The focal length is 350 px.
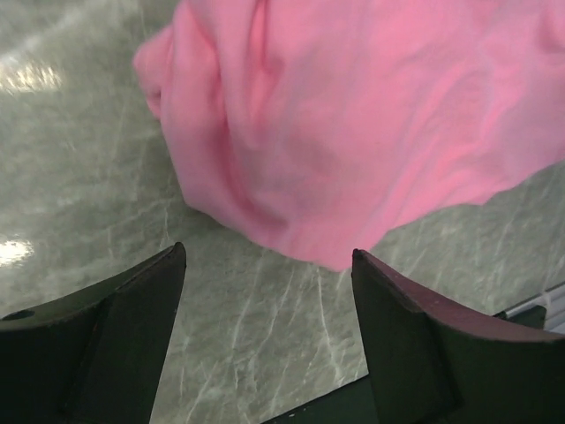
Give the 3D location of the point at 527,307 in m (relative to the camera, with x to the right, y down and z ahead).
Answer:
(0.331, 0.126, 0.459)

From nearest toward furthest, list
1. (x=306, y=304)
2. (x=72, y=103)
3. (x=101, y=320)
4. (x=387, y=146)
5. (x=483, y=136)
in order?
1. (x=101, y=320)
2. (x=72, y=103)
3. (x=387, y=146)
4. (x=306, y=304)
5. (x=483, y=136)

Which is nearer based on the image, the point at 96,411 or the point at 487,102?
the point at 96,411

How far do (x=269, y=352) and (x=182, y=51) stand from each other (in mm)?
221

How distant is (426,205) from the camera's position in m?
0.314

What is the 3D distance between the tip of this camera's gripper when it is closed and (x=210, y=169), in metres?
0.068

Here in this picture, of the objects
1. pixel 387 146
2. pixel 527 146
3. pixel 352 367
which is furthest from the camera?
pixel 527 146

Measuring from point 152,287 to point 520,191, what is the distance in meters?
0.428

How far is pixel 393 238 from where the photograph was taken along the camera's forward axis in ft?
1.026

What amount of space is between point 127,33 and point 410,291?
190mm

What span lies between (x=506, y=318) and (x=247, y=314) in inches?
14.34

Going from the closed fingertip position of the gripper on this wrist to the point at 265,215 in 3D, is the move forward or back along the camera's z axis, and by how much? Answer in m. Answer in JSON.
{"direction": "forward", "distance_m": 0.067}

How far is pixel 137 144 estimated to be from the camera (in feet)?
0.649

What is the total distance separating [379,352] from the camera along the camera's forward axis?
108 mm

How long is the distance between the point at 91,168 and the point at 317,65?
5.33 inches

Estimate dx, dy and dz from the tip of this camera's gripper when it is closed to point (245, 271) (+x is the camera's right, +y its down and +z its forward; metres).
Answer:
(-0.019, 0.024, 0.100)

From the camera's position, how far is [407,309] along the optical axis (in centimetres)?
8.4

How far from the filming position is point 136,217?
20.7cm

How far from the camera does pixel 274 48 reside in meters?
0.166

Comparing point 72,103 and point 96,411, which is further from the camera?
point 72,103

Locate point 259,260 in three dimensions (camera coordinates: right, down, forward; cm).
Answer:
(-1.6, 3.3, 25.2)

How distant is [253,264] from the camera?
0.251m

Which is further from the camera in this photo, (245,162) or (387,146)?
(387,146)

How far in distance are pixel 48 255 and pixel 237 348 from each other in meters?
0.142

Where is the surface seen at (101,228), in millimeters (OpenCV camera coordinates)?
(-104, 8, 199)

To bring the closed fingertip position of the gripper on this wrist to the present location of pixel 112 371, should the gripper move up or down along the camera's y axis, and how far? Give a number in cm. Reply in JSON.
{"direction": "down", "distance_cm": 2.2}

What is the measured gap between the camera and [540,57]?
0.359m
